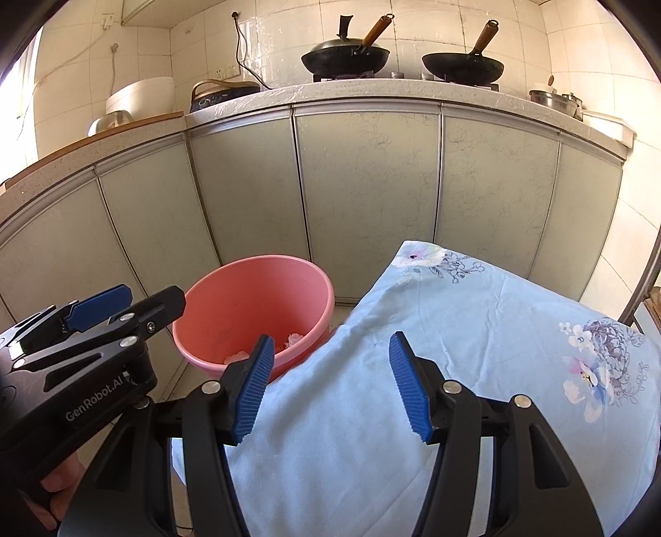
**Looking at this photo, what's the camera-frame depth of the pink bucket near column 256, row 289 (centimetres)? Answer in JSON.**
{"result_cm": 42.5}

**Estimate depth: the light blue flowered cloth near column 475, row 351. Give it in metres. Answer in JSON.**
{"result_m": 0.237}

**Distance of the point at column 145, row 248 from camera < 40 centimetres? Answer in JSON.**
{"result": false}

